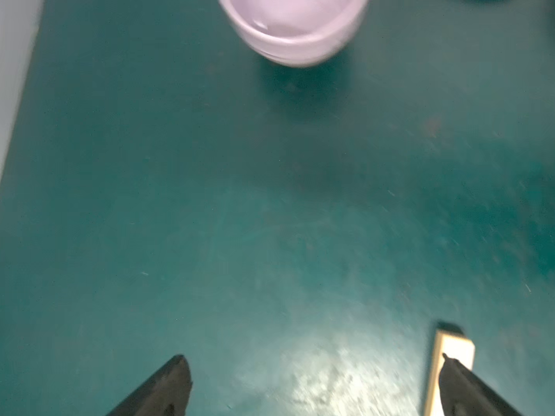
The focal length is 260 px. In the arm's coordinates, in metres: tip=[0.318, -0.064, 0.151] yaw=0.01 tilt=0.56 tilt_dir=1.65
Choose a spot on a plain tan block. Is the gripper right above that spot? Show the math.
Plain tan block: pixel (453, 344)
Where the gripper would land: (320, 303)
Error right in the picture ≈ 0.111 m
Error up in the picture ≈ -0.029 m
Picture right, in the arm's axes = (cos(yaw), sin(yaw)) = (cos(0.01), sin(0.01)) = (1.000, 0.010)
Picture up, in the arm's axes = (-sin(yaw), cos(yaw)) = (-0.010, 1.000)
Move = error right * picture right + error up * picture up = 0.111 * (1.000, 0.010) + (-0.029) * (-0.010, 1.000) = (0.111, -0.028) m
Target = tip + move = (0.318, -0.064) + (0.111, -0.028) = (0.429, -0.092) m
Length of the move = sqrt(0.111^2 + (-0.028)^2) = 0.114 m
Lined up (within 0.02 m)? 0.114 >= 0.02, so no
